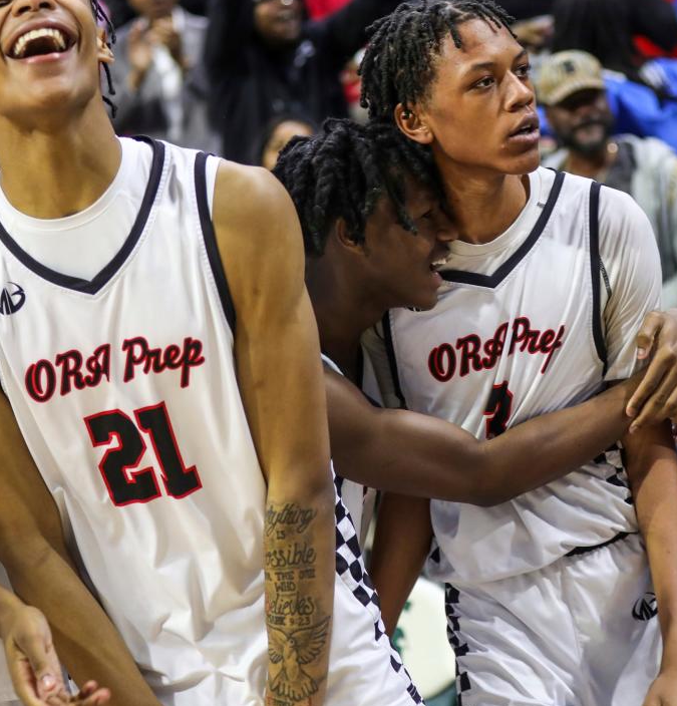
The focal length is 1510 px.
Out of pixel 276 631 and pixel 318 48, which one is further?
pixel 318 48

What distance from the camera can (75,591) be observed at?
2342 mm

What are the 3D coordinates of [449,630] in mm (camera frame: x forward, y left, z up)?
(3061, -225, -560)

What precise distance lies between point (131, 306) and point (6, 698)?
2.74 ft

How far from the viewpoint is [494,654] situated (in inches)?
115

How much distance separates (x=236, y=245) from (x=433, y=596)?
2.23m

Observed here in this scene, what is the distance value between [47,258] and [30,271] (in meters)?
0.03

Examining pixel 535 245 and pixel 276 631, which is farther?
pixel 535 245

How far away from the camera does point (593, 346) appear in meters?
2.90

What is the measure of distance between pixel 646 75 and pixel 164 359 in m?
4.36

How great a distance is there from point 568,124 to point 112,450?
143 inches

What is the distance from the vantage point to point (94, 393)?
2.31 metres

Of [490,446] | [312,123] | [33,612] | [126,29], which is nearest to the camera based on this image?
[33,612]

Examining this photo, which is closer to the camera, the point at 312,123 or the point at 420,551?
the point at 420,551

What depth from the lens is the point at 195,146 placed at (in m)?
7.03

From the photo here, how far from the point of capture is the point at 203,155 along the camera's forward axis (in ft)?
7.92

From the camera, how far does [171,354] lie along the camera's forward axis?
91.1 inches

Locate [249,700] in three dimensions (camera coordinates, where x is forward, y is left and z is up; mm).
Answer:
(2352, 139, -542)

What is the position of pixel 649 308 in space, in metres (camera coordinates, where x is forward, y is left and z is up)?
(2.87, -0.58, 0.08)

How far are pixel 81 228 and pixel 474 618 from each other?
1180 mm

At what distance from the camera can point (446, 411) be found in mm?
2919

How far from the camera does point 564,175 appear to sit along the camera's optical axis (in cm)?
296

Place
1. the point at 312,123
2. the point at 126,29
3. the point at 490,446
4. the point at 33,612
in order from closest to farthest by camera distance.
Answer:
the point at 33,612 → the point at 490,446 → the point at 312,123 → the point at 126,29
